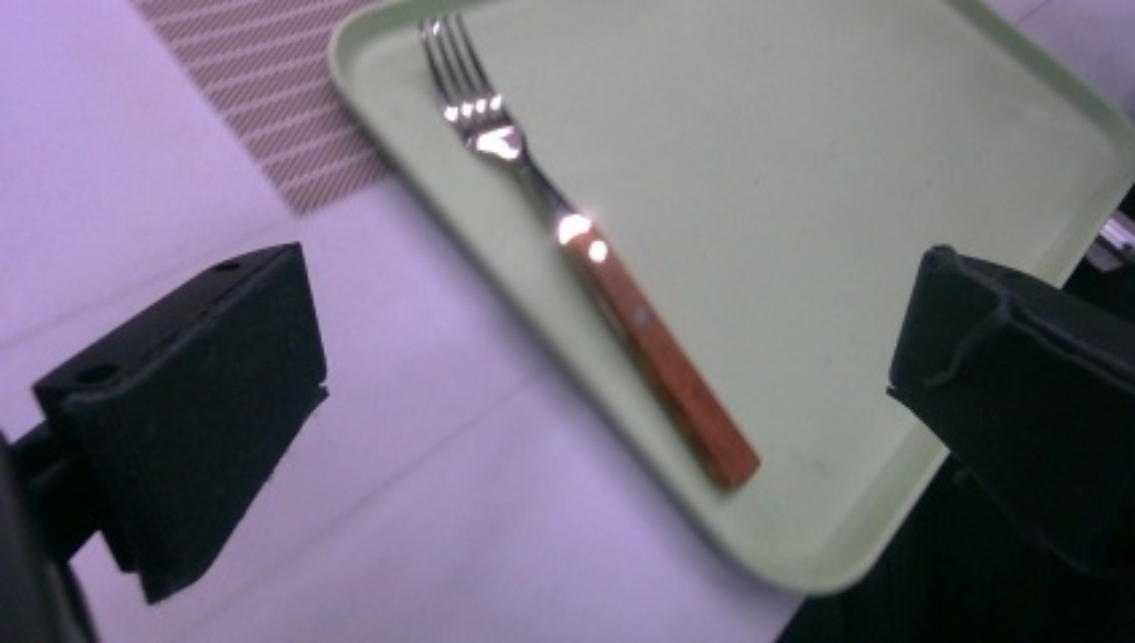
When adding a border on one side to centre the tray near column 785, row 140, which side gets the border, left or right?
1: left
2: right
2
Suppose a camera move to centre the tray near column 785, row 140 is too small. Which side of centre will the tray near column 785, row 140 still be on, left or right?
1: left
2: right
2
